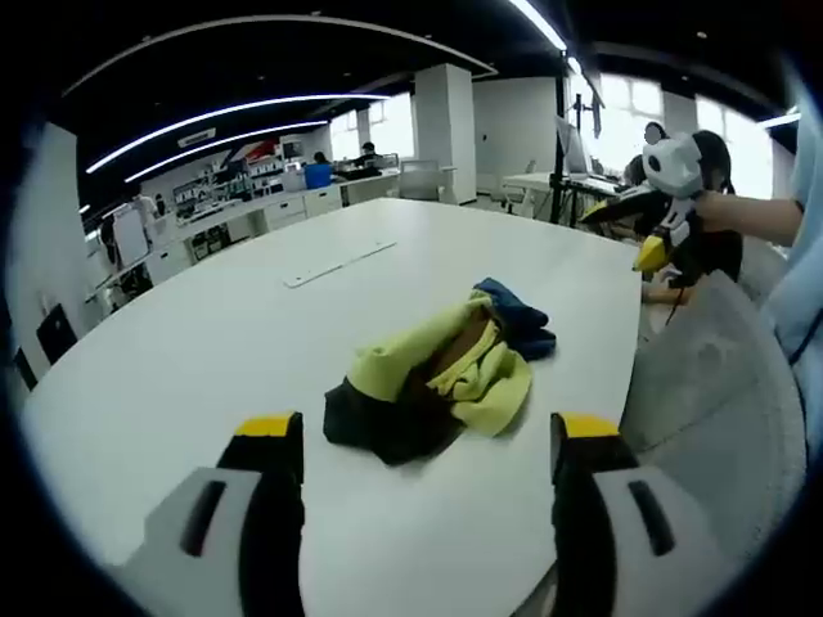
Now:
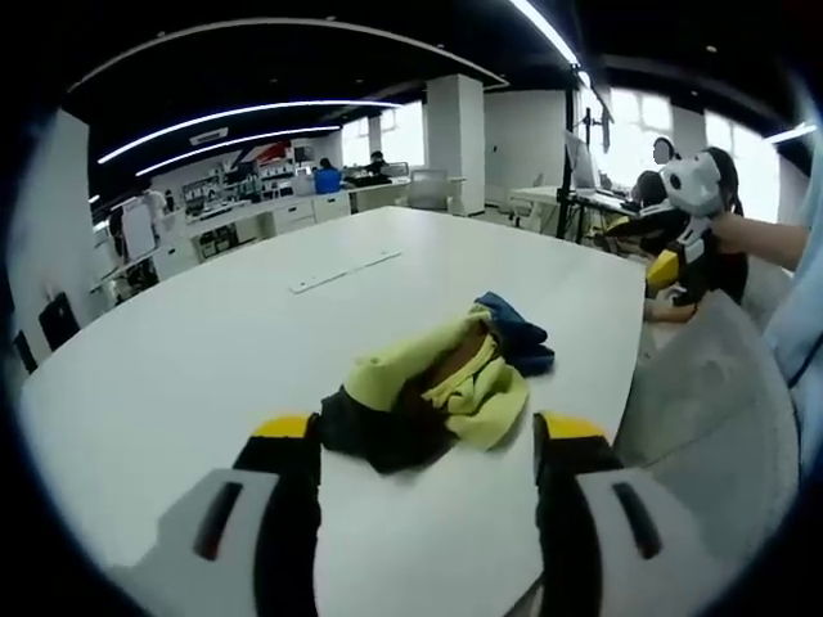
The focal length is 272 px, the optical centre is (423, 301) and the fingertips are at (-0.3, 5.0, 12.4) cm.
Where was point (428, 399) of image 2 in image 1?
[433, 387]
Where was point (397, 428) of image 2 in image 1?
[402, 418]
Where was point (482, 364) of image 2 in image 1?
[485, 350]
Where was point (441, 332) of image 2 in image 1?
[443, 319]
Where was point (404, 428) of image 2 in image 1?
[409, 418]
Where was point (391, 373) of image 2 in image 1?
[395, 362]
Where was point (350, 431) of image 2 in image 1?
[354, 422]
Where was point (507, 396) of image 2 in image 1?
[511, 381]
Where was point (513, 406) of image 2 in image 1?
[518, 392]
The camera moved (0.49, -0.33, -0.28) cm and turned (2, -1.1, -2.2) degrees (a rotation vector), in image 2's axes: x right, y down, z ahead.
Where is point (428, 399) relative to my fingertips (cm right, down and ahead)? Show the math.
Match in image 1: (433, 387)
Lens distortion: small
Corrected for the turn = (433, 387) rotated by (-2, 1.1, 2.2) degrees = (435, 398)
Shift in x = 435 − 428 = 7 px, too small to triangulate
Depth by eye ≈ 23.0 cm
Right of the camera ≈ 0.4 cm
Down from the camera ≈ 8.6 cm
Offset = (right, down, depth) − fingertips = (0.4, 8.6, 23.0) − (-0.3, 5.0, 12.4) = (0.7, 3.6, 10.6) cm
Between the fingers? no
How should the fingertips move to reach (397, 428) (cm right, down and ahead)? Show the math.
Match in image 1: (402, 418)
Lens distortion: small
Corrected for the turn = (402, 418) rotated by (-2, 1.1, 2.2) degrees = (402, 428)
Shift in x = 402 − 397 = 5 px, too small to triangulate
Depth by eye ≈ 21.2 cm
Right of the camera ≈ -2.2 cm
Down from the camera ≈ 10.8 cm
Offset = (right, down, depth) − fingertips = (-2.2, 10.8, 21.2) − (-0.3, 5.0, 12.4) = (-1.9, 5.8, 8.8) cm
Between the fingers? no
